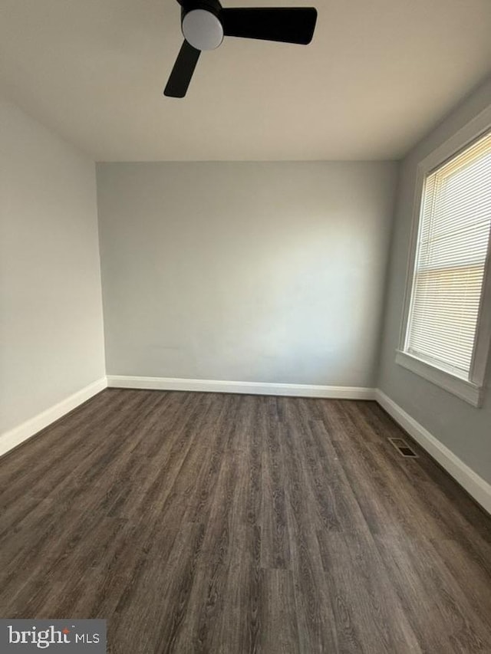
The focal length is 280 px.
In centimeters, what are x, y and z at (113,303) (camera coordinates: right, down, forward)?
(-161, -28, 338)

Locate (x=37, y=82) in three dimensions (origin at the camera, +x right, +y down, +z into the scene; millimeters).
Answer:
(-1395, -1645, 1873)

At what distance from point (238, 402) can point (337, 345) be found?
1.33 metres

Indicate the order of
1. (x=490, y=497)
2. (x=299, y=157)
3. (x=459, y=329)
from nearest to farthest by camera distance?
(x=490, y=497), (x=459, y=329), (x=299, y=157)

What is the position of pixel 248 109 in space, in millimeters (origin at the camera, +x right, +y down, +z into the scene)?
(20, -1658, 2121)

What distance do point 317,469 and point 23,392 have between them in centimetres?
242

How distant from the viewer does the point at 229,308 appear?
3299 mm

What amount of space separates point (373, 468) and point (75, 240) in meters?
3.41

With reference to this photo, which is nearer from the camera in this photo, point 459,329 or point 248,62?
point 248,62

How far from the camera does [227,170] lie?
309 cm

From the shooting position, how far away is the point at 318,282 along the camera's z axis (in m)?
3.18

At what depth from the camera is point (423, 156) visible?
2496 mm

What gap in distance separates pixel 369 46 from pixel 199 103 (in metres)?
1.16

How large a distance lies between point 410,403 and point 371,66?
2551 mm

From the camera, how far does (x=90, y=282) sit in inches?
123

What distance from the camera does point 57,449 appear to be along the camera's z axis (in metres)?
2.19

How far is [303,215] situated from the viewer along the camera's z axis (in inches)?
122

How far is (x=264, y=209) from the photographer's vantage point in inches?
123

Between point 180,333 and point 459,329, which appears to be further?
point 180,333

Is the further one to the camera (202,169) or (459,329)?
(202,169)

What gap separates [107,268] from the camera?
3.32m

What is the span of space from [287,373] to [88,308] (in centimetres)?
240

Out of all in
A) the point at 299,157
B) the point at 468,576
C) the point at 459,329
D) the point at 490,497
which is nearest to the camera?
the point at 468,576
